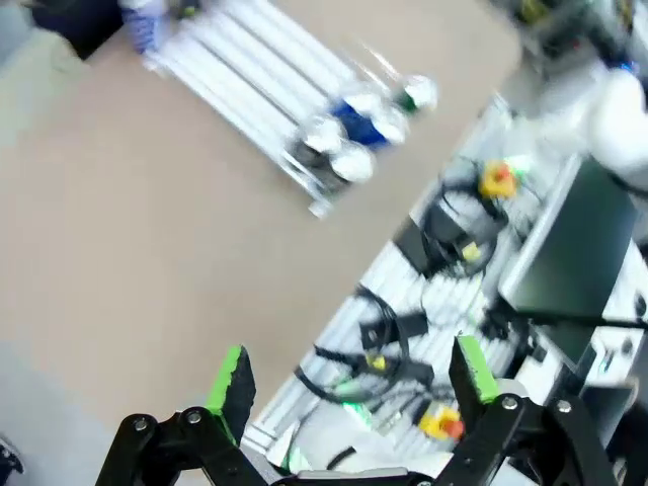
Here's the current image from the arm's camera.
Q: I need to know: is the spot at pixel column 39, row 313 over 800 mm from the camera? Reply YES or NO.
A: NO
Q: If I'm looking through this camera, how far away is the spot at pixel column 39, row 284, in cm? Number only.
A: 44.0
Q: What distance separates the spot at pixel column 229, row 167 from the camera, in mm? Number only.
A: 528
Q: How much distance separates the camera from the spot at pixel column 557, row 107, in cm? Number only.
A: 181.2
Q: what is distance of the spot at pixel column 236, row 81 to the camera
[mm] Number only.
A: 526
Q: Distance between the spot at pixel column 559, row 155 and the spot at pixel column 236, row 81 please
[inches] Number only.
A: 27.5
